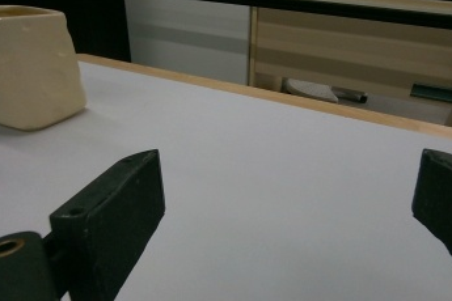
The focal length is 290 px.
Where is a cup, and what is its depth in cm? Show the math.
Pixel: (36, 94)
Edges: (36, 8), (36, 128)
Span in pixels = 128 - 8 = 120 px
True span ≈ 12.8 cm
Depth = focal length × true span / span in pixels = 290 × 12.8 / 120 = 30.9 cm
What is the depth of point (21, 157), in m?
0.254
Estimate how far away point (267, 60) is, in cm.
149.0
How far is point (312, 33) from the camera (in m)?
1.337
